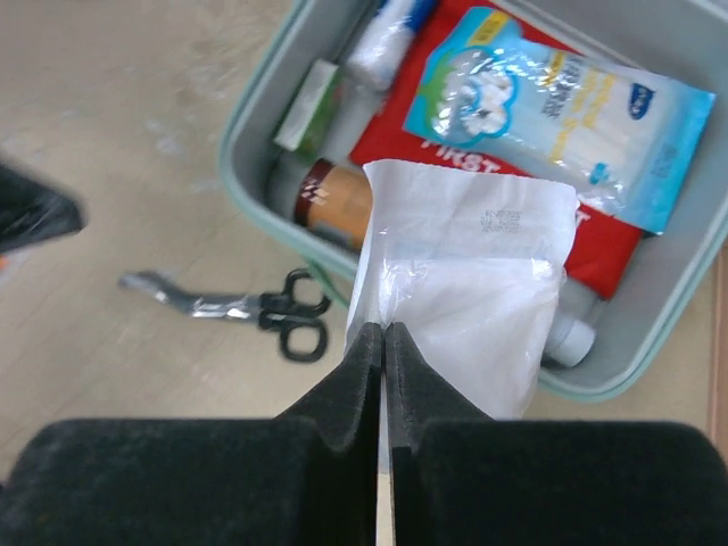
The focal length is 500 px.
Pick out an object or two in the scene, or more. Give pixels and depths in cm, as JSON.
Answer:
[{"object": "white sachet", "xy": [468, 262], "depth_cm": 17.1}, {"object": "blue swab bag", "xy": [557, 114], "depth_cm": 29.4}]

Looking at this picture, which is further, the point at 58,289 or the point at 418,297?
the point at 58,289

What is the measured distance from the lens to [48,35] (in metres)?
0.355

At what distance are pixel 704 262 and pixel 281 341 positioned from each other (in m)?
0.254

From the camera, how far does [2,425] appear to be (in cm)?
34.9

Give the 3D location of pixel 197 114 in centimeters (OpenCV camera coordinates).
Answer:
(-11.4, -10.9, 34.8)

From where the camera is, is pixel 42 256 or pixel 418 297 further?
pixel 42 256

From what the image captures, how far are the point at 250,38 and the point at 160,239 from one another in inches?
6.00

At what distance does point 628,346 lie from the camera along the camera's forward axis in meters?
0.261

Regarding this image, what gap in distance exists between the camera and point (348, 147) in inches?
12.93

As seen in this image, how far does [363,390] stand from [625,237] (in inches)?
10.70

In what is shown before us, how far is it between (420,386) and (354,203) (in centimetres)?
20.3

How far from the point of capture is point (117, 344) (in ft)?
1.135

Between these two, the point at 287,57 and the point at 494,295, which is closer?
the point at 494,295

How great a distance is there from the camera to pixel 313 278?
0.338 meters

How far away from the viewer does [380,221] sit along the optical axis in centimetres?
16.9

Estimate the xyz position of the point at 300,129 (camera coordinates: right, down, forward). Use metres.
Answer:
(-0.037, -0.086, 0.298)

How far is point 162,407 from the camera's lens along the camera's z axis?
1.126ft
